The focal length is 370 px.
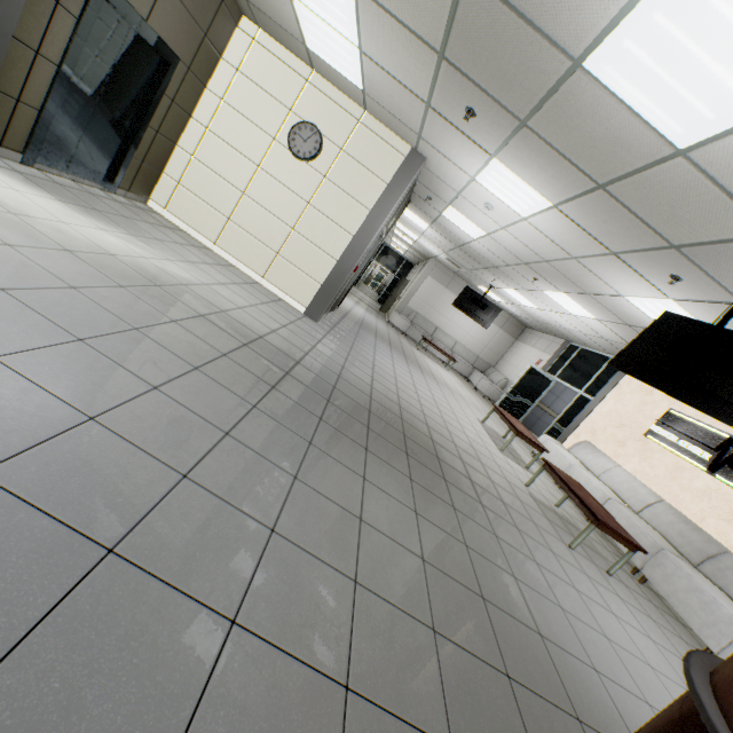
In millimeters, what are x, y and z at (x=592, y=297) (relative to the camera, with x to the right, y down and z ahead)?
(4176, -1279, 6766)

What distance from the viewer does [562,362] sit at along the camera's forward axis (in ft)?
39.0

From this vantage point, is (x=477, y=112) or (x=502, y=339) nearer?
(x=477, y=112)

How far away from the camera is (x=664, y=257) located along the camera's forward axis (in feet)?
13.3

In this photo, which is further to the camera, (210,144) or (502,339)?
(502,339)

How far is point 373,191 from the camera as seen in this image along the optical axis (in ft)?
20.2

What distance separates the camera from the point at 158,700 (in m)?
1.03

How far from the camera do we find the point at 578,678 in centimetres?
235

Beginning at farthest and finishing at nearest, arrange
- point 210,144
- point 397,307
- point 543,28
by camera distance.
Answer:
point 397,307
point 210,144
point 543,28

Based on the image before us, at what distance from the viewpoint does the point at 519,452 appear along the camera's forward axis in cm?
830

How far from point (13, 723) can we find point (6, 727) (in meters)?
0.01

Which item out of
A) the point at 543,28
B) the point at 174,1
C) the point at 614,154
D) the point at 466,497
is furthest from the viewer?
the point at 174,1

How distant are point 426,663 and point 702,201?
12.7 feet

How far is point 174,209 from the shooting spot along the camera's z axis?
6336mm

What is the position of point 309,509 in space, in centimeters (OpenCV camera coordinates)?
(-33, 83, 213)

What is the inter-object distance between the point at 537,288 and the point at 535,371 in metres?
3.81

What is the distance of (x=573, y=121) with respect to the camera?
3113 millimetres

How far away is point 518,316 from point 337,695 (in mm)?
14966

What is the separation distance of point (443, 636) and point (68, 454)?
6.50 feet

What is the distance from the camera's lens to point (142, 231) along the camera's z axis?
4.77 metres

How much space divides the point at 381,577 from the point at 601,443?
8327 millimetres

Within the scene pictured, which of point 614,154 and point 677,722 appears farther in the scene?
point 614,154

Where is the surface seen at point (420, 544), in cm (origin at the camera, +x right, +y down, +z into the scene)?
(38, 123, 254)
